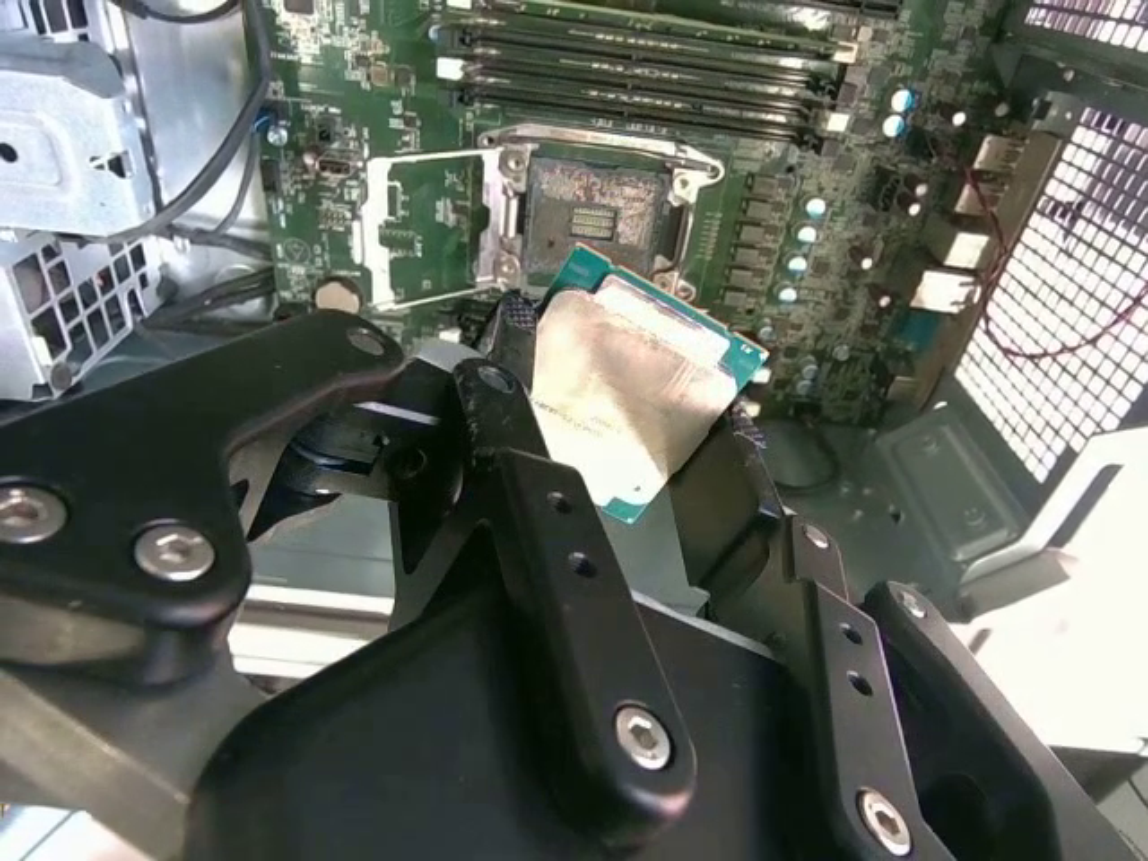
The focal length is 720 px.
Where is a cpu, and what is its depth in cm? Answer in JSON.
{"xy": [634, 397], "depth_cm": 14.2}
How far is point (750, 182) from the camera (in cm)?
29.8
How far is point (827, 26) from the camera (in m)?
0.263
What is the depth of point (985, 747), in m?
0.089
